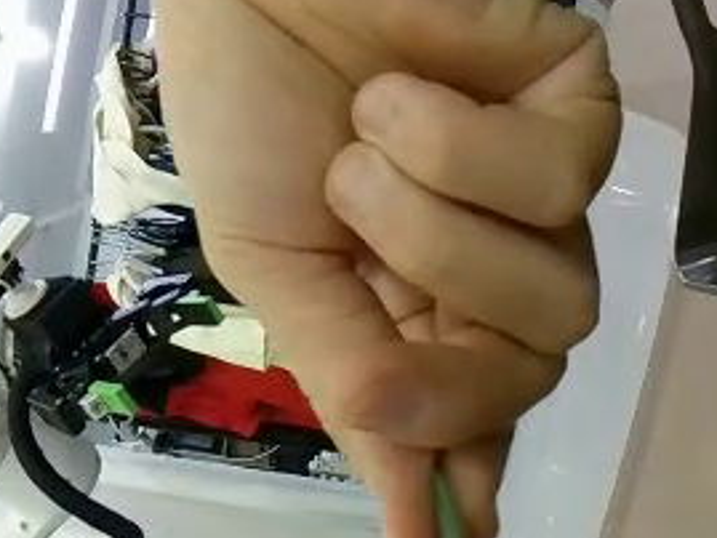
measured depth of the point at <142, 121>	1.798 meters.
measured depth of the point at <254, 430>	2.072 meters.
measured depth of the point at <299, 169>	0.193 meters.
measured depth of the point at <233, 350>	1.807 meters.
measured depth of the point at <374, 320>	0.193 meters.
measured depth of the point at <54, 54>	4.989 meters.
